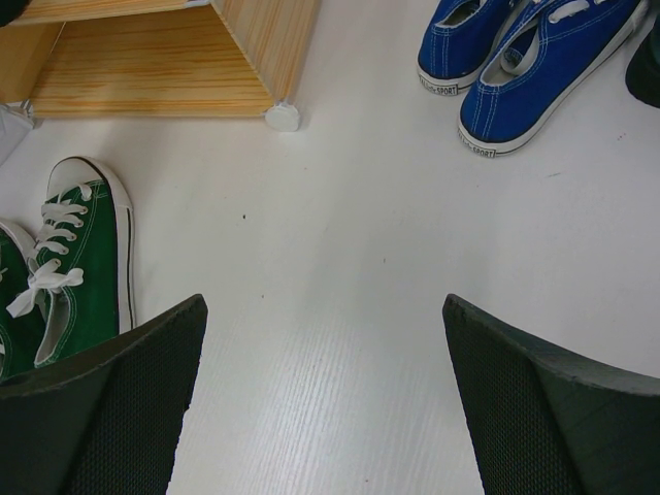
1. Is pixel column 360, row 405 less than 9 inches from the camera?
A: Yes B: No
B
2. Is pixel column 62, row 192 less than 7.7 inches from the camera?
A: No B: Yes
A
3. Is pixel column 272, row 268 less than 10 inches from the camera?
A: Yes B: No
B
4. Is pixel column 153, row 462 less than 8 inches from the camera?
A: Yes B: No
A
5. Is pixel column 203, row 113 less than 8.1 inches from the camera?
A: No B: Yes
A
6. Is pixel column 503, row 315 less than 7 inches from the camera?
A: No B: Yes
A
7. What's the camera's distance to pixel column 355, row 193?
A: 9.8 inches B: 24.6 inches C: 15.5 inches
C
